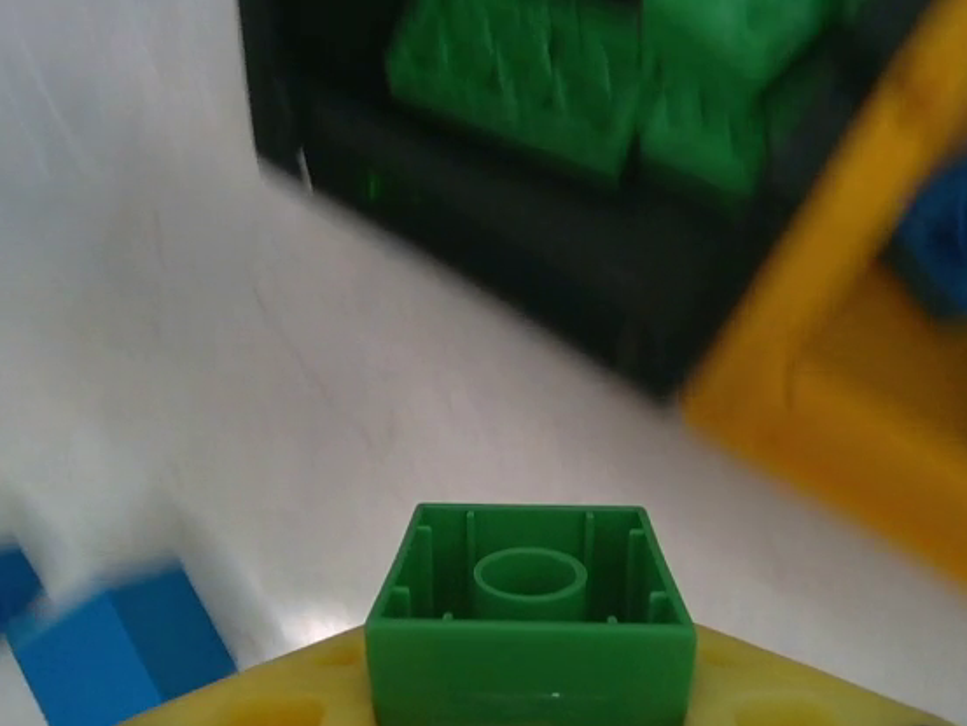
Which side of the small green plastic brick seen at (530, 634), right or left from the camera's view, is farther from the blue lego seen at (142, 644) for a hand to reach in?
Right

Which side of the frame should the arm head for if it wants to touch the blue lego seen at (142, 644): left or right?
Left

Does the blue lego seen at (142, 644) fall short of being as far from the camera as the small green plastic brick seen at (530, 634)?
No

